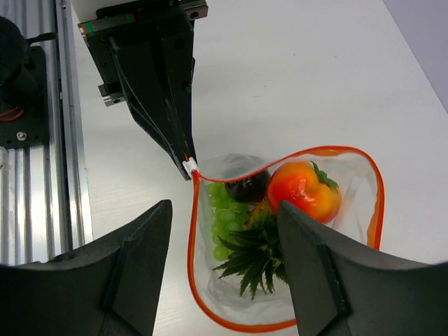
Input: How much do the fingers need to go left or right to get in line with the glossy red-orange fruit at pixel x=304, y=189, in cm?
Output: Close to 8.0 cm right.
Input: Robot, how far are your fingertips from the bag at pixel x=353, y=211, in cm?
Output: Around 38.5 cm, I'd say.
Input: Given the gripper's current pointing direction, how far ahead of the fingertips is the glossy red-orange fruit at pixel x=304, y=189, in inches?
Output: 3.2 in in the pointing direction.
